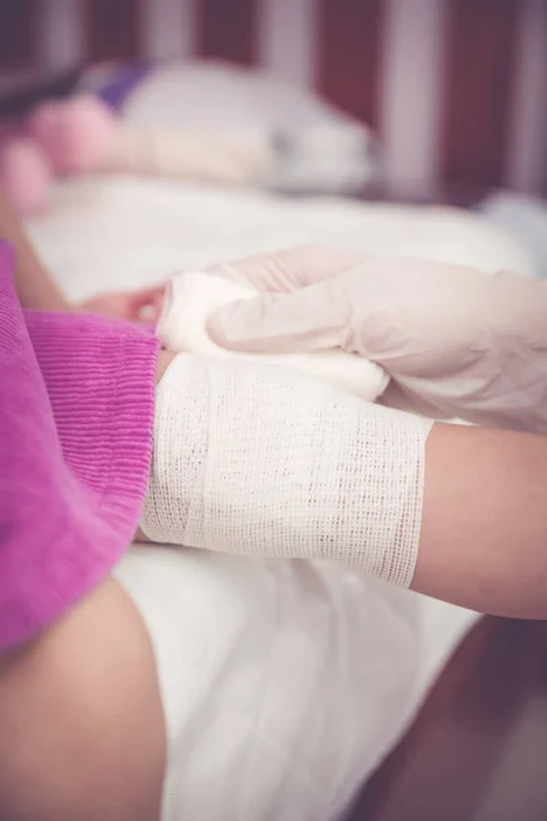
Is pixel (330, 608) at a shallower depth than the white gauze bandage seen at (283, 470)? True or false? False.
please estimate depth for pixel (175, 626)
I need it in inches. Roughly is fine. 15 in.
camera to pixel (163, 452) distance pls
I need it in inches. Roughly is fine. 15 in.
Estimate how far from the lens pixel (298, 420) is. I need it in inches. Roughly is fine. 15 in.
